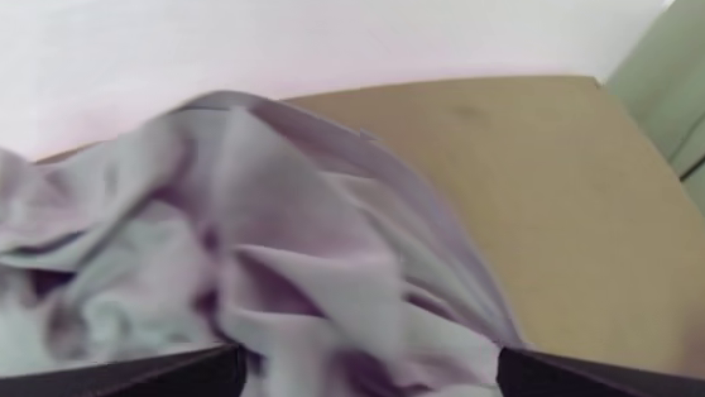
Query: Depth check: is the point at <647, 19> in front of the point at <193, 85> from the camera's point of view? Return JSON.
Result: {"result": false}
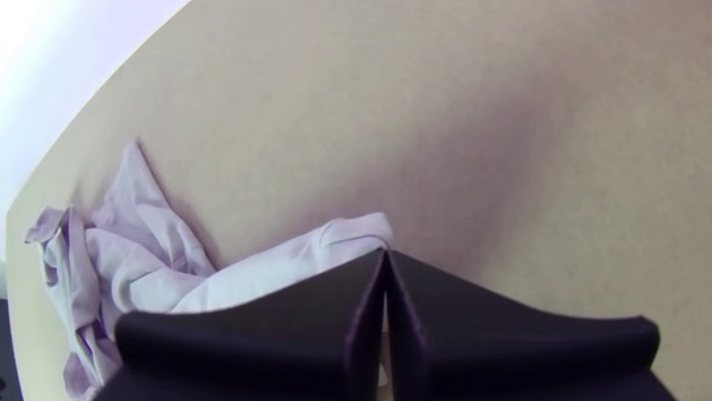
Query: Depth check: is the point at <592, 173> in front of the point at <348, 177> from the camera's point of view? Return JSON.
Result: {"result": true}
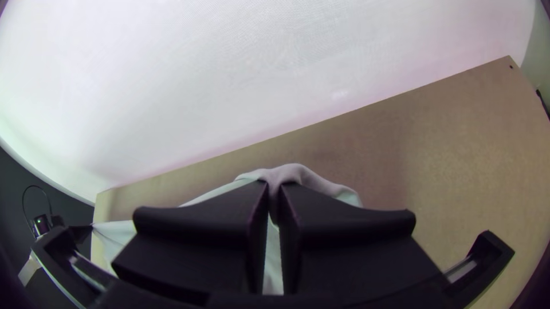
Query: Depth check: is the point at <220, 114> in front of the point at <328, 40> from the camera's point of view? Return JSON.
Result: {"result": false}
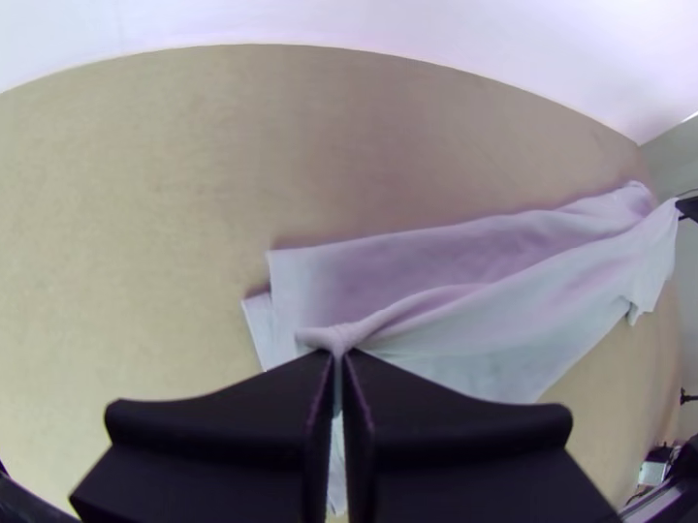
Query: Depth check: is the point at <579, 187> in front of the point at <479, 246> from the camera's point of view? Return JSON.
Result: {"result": false}
